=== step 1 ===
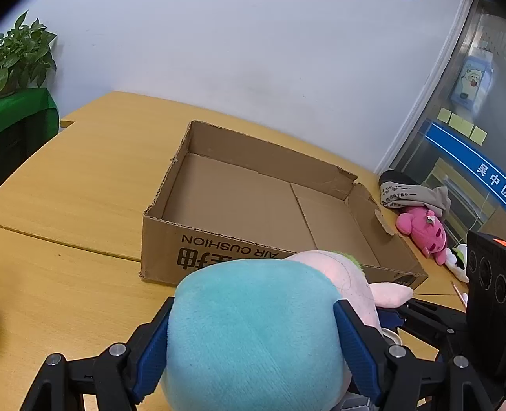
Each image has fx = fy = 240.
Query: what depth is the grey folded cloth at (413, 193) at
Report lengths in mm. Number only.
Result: 729
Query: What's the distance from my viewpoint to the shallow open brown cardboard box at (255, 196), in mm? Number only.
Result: 465
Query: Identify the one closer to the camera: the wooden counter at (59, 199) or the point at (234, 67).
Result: wooden counter at (59, 199)
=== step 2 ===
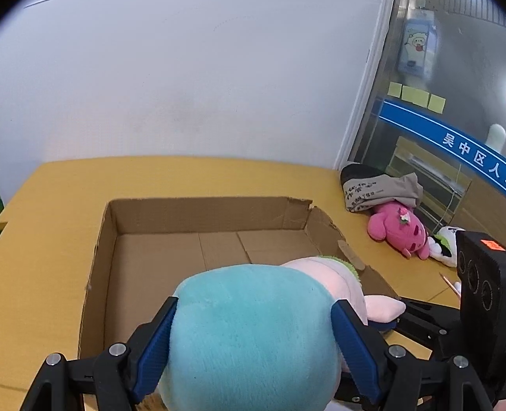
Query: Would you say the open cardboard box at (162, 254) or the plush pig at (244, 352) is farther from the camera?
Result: open cardboard box
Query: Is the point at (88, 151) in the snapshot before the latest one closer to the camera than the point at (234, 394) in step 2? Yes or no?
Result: no
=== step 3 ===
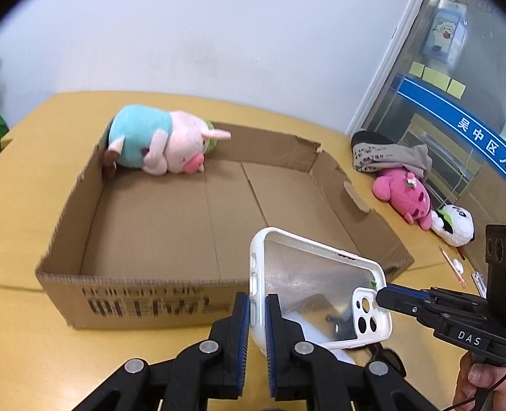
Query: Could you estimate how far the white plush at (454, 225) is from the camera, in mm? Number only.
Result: 568
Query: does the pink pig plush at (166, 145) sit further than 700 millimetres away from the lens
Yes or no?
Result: no
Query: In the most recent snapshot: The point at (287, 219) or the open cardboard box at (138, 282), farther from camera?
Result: point at (287, 219)
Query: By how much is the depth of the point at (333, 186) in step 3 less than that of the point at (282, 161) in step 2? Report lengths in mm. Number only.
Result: 572
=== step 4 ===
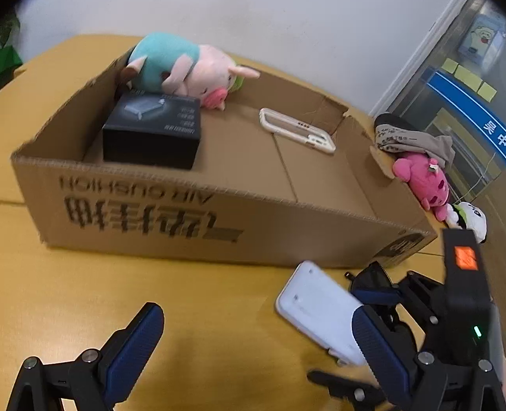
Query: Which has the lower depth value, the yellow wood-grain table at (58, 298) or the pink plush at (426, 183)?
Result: yellow wood-grain table
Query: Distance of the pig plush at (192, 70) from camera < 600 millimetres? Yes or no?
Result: yes
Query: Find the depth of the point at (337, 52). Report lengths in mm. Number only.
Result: 790
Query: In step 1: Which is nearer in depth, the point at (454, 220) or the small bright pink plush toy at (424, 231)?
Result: small bright pink plush toy at (424, 231)
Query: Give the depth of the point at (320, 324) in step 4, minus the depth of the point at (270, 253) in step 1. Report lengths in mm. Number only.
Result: -57
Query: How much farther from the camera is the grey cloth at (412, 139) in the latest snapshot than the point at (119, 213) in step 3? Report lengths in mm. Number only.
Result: 326
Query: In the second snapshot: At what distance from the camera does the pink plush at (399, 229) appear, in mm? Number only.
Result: 587
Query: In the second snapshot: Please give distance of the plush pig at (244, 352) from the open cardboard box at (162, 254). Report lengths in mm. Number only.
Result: 362
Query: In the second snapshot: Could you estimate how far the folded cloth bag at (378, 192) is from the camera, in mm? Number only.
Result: 713
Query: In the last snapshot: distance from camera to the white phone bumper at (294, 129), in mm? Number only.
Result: 435
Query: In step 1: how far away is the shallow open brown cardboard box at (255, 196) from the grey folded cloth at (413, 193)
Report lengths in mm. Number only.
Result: 624
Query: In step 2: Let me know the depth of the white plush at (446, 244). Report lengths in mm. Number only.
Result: 588
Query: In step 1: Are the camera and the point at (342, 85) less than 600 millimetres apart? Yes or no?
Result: no
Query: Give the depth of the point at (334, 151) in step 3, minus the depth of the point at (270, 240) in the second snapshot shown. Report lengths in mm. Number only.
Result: 308
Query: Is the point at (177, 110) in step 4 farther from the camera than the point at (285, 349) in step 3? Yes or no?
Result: yes
